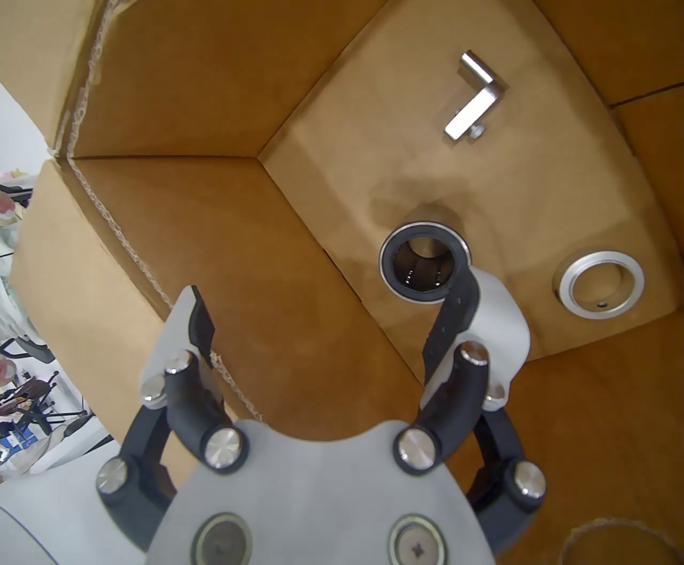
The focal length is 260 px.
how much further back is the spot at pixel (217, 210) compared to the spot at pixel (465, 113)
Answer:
28mm
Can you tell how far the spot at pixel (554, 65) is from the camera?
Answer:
136mm
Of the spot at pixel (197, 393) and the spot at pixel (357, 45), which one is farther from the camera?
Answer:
the spot at pixel (357, 45)
